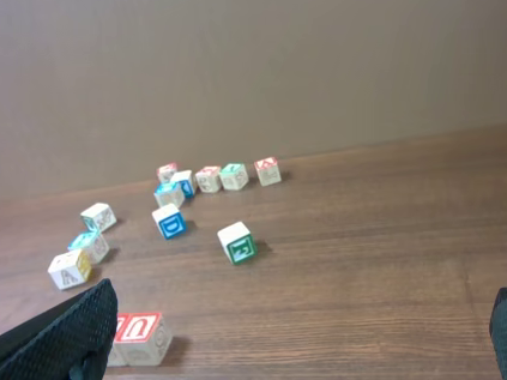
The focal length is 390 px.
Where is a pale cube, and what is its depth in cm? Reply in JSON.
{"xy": [98, 217], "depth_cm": 54.9}
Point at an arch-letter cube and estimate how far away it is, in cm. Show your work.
Location: (70, 267)
Opposite edges: (64, 254), (75, 286)
Apparent size = sqrt((75 - 64)^2 + (286 - 254)^2) = 34 px
True size: about 3.9 cm
Distance = focal length * true size / apparent size = 390 * 3.9 / 34 = 44.7 cm
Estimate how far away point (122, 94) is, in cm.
63.0
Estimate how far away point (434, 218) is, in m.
0.421
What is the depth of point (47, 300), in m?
0.435
